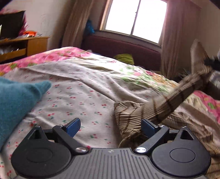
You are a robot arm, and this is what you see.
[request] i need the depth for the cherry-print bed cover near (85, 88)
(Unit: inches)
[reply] It's about 12.3 inches away.
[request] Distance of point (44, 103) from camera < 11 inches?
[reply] Yes.
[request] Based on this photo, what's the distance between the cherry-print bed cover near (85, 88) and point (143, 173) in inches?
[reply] Roughly 11.6 inches.
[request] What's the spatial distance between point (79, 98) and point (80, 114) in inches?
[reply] It comes to 2.2 inches.
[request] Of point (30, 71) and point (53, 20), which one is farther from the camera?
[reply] The more distant is point (53, 20).
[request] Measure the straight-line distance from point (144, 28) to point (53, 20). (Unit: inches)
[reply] It comes to 75.8 inches.
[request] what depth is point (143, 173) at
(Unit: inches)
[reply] Point (143, 173) sits about 1.6 inches away.
